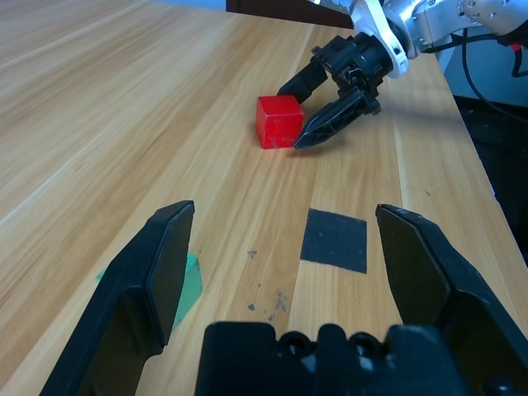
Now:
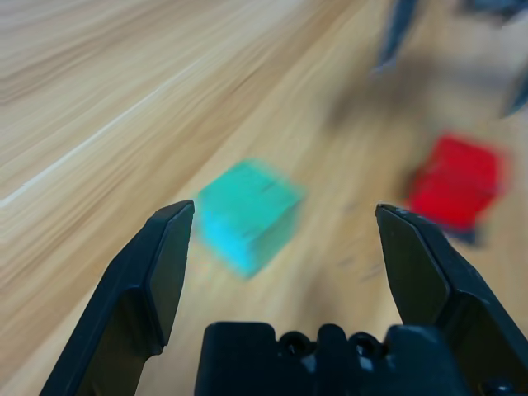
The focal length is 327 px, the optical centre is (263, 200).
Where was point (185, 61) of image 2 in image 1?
[94, 130]
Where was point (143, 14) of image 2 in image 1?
[49, 84]
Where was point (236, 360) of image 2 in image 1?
on the gripper
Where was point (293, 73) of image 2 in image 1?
[201, 129]
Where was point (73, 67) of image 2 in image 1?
out of view
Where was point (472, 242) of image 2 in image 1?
[364, 266]
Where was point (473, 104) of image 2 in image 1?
[362, 136]
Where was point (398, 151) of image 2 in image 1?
[298, 191]
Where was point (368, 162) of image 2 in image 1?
[272, 207]
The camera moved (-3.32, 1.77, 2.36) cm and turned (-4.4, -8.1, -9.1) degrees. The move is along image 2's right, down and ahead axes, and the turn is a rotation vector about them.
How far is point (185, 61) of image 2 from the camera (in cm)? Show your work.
In image 1: (94, 130)
Lens distortion: small
Corrected for the turn = (94, 130) rotated by (4.4, 8.1, 9.1) degrees = (160, 87)
Parallax in y = 87 − 61 = 26 px
Pixels from centre = 87 − 200 = -113 px
Depth = (focal length × move down − pixels from centre × move ahead) / parallax = (327 × 1.77 − (-113) × 2.36) / 26 = (578.79 − (-266.68)) / 26 = 845.47 / 26 = 32.5 cm
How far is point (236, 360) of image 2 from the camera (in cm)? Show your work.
In image 1: it moves with the camera, so can't triangulate
Depth ≈ 5.8 cm
